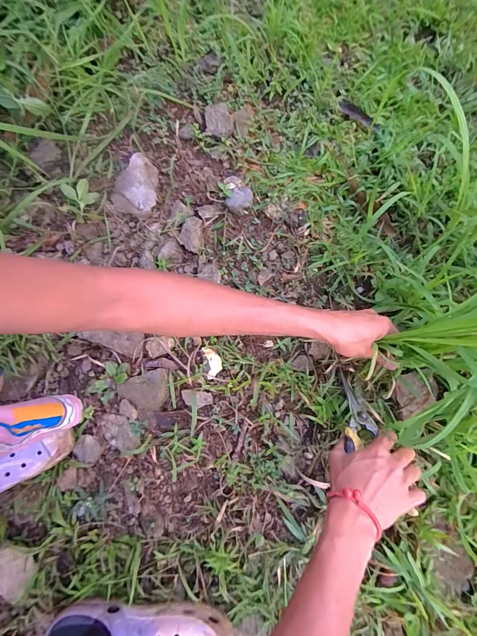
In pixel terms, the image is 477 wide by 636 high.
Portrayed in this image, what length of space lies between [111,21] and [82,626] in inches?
38.26

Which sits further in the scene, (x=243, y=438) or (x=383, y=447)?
(x=243, y=438)

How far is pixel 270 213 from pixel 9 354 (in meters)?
0.49

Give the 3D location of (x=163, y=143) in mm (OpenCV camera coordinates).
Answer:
(-138, -321, 591)

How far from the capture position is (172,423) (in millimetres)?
494

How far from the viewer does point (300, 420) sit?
48.9 cm

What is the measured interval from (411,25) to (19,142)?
75.8 cm

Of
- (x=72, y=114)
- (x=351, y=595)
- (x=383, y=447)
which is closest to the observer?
(x=351, y=595)

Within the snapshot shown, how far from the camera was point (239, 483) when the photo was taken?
0.48 meters

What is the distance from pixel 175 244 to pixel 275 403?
30.6cm

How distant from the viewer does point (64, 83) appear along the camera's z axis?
566 millimetres

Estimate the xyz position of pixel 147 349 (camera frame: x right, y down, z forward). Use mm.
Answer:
(-146, 50, 513)

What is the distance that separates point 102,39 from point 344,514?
0.85m

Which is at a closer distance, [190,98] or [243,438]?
[243,438]

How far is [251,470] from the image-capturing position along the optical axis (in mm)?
470

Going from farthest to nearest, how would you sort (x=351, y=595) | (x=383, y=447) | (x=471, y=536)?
(x=471, y=536) → (x=383, y=447) → (x=351, y=595)

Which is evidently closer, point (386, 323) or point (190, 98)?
point (386, 323)

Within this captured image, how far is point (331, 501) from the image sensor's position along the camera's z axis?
0.34 m

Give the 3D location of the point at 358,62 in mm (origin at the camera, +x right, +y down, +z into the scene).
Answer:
(230, -489, 614)

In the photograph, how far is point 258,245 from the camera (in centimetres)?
54.4

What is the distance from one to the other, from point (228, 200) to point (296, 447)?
410 mm

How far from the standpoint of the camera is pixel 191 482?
49.5 centimetres

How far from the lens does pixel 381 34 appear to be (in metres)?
0.62
